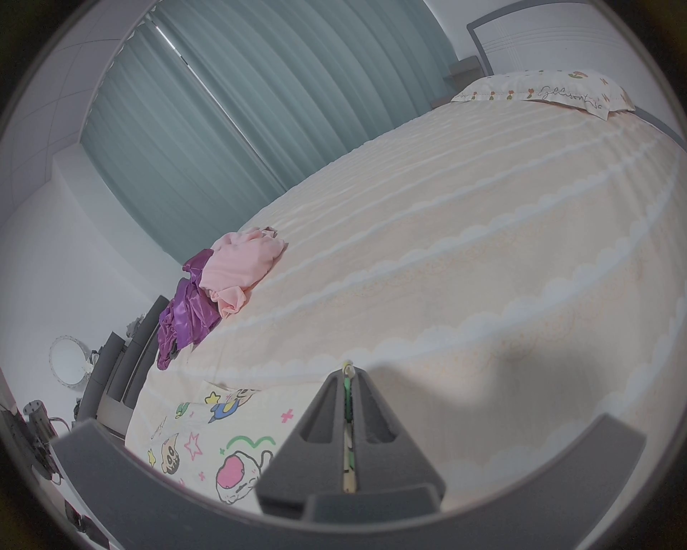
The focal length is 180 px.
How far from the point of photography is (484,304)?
0.098m

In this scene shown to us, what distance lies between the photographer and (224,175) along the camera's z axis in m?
1.227

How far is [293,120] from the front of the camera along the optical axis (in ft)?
3.369

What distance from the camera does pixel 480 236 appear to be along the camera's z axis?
0.130 m

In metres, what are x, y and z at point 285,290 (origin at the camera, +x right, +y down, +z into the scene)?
(-0.079, 0.020, 0.245)

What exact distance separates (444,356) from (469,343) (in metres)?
0.016

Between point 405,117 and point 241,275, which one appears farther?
point 405,117

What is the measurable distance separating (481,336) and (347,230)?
0.690ft

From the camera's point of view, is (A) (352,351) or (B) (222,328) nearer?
(A) (352,351)

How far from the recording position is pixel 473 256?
123 millimetres

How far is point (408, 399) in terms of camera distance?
8.8 cm

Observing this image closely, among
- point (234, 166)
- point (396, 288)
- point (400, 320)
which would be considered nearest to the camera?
point (400, 320)

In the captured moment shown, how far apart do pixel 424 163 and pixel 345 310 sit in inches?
11.78

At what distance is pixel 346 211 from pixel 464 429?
12.51 inches

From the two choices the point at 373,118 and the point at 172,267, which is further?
the point at 172,267

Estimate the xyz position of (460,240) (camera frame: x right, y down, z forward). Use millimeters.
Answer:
(99, -29, 140)

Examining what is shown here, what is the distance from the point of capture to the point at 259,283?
12.47 inches

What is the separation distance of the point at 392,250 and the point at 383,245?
0.015m

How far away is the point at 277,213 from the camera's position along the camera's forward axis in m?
0.713

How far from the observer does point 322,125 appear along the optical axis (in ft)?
3.497

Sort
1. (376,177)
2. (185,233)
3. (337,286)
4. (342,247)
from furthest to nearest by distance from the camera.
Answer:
(185,233), (376,177), (342,247), (337,286)

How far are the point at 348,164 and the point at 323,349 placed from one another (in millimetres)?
696

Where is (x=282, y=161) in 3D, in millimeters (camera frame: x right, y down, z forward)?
(-451, -849, 1216)
